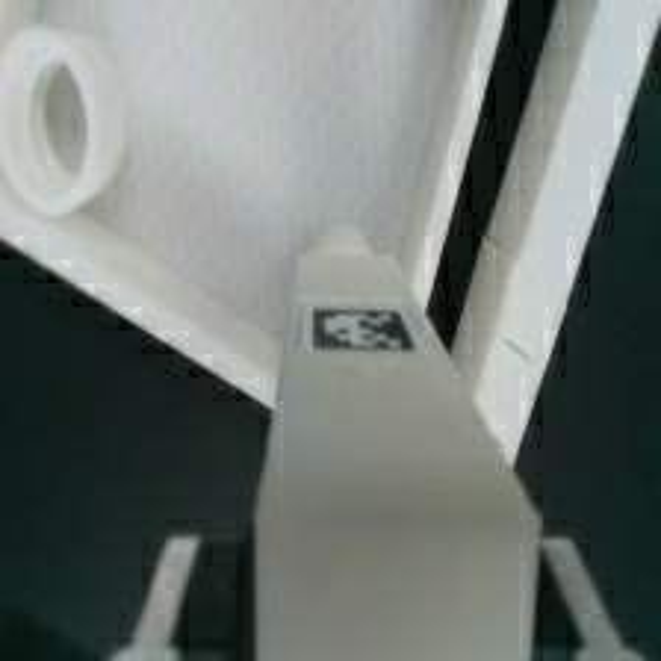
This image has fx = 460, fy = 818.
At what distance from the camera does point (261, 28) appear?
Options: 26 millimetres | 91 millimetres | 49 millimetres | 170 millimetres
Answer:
170 millimetres
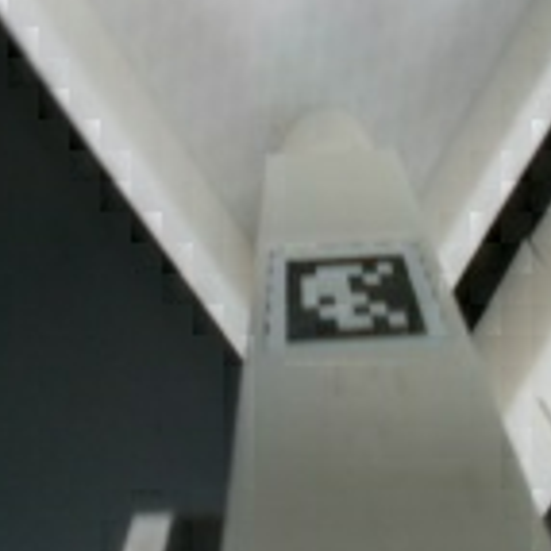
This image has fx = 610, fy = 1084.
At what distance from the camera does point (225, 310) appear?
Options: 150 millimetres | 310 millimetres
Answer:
150 millimetres
